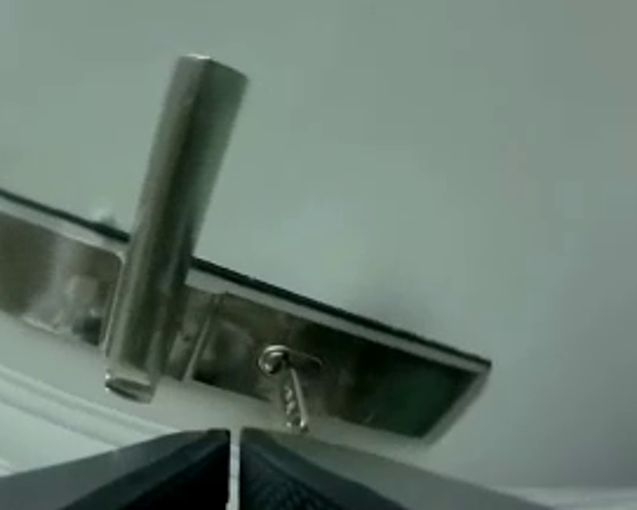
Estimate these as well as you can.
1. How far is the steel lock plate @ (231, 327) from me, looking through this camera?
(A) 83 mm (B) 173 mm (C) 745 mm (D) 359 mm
B
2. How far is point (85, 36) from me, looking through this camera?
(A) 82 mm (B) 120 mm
B
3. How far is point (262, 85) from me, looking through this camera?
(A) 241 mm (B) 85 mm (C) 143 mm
C
